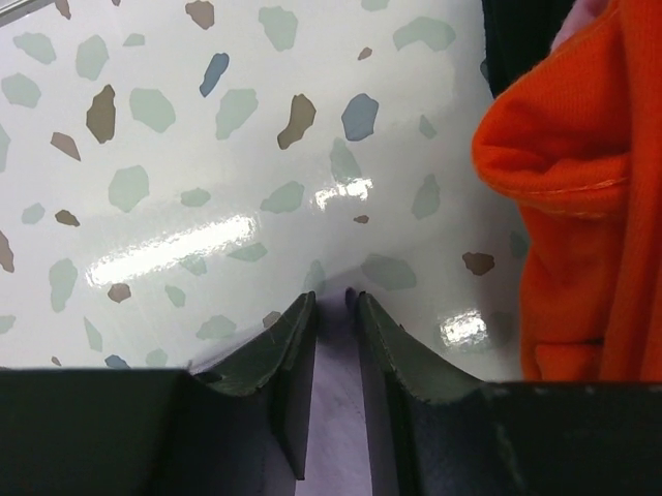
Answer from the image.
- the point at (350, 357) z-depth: 15.8 cm
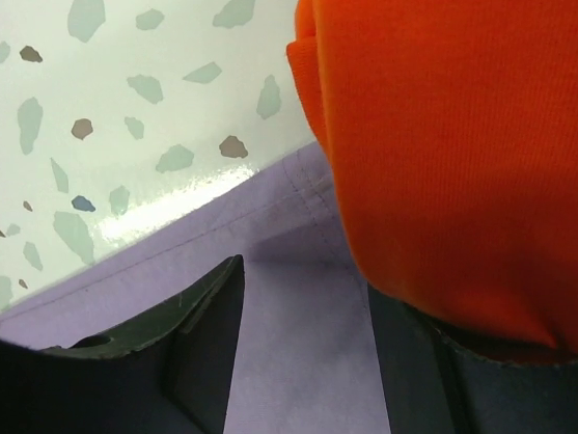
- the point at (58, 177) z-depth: 17.8 cm
